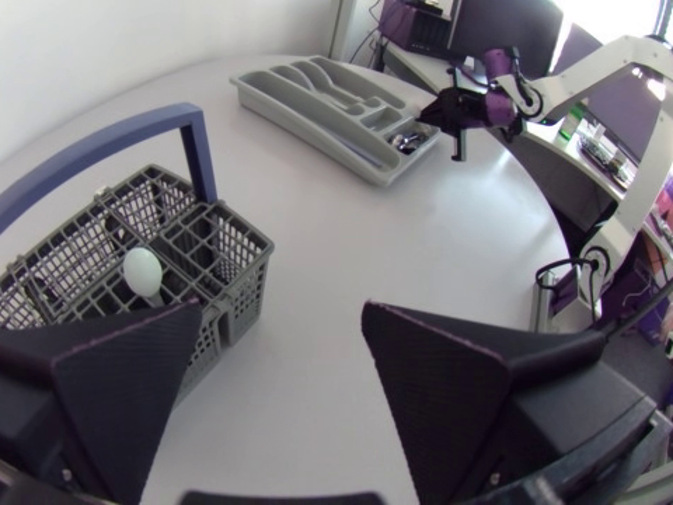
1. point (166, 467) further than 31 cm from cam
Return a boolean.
False
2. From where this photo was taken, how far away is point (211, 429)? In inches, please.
9.5 in or so.
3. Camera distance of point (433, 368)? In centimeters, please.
It's 6.9 cm away.
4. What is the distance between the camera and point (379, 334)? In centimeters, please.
I'd estimate 9.6 cm.
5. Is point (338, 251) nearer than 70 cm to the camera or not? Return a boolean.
True
